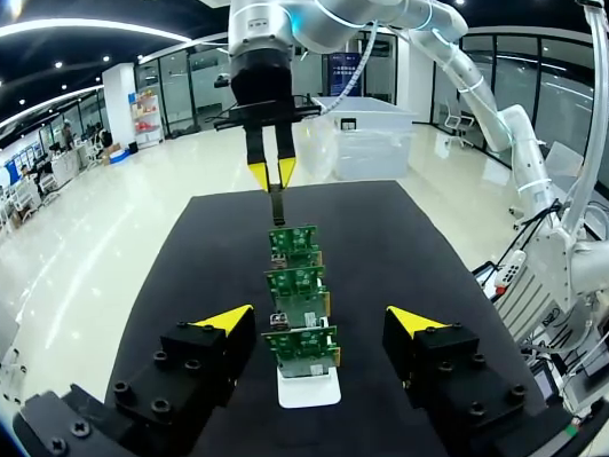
What's the as-the-crow-flies distance from the surface at (204, 99) to the surface at (477, 80)? Roughly is fine.
approx. 5.8 m
Report the depth value at the surface at (244, 211). Roughly is fine.
approx. 0.7 m
What is the depth separation between the surface at (356, 133) and the surface at (237, 178), the farther of the two? Roughly is fine.
approx. 0.6 m
Compute the depth of the surface at (477, 80) in camera coordinates. Roughly is fine.
approx. 0.4 m
depth from camera for the surface at (176, 136)
Roughly is fine.
approx. 5.1 m
is the surface at (437, 348) more distant from the lens than the surface at (204, 99)
True or false?
false
Between the surface at (437, 348) and the surface at (176, 136), how far is it? Roughly is fine.
approx. 6.4 m
